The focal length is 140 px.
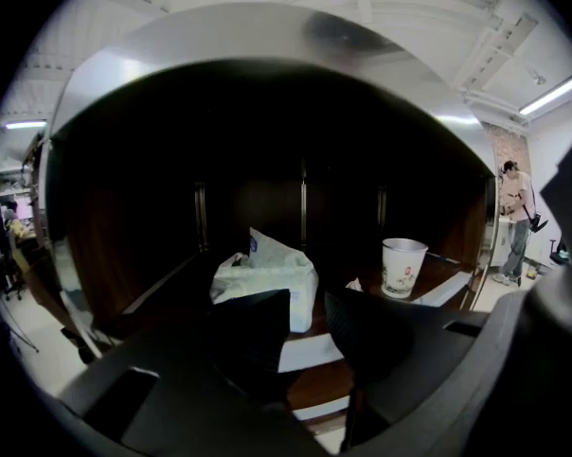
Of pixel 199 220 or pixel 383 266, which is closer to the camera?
pixel 383 266

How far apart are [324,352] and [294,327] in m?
0.044

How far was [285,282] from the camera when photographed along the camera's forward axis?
0.485ft

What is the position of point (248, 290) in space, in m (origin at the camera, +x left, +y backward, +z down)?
(0.042, -0.150, 0.068)

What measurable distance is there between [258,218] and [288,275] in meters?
0.354

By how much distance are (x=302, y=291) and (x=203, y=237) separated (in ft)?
1.419

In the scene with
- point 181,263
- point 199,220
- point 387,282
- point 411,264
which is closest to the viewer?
point 411,264

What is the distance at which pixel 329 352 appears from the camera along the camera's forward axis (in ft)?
0.419

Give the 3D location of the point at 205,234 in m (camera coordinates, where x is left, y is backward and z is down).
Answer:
(0.274, -0.461, 0.021)

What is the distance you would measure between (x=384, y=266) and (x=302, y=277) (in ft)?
0.529

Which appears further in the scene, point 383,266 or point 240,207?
point 240,207

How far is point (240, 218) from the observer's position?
1.548 ft

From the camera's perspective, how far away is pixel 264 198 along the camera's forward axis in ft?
1.549

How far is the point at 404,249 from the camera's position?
20.5 cm

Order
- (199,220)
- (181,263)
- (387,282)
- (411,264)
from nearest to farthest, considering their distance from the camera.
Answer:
(411,264)
(387,282)
(181,263)
(199,220)

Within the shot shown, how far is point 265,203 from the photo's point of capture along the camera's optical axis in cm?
47.5

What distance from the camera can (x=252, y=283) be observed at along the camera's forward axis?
153mm

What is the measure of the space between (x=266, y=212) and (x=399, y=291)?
1.373 ft

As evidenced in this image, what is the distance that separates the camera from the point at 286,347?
0.131 metres

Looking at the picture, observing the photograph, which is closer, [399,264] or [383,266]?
[399,264]

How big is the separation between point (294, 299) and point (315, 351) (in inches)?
2.58

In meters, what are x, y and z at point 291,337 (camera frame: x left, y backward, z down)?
(-0.004, -0.140, 0.123)

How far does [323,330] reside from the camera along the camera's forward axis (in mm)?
146
